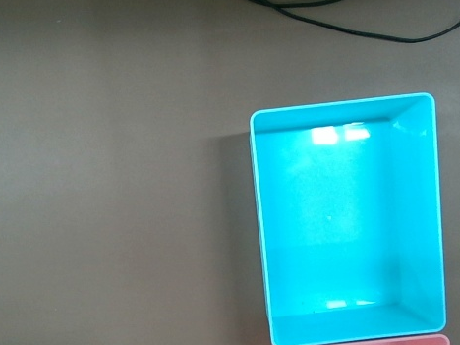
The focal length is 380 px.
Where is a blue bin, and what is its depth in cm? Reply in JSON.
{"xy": [346, 172], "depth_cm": 60.0}
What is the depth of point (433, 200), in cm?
51.1
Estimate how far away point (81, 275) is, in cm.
61.4
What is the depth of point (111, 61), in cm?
58.4
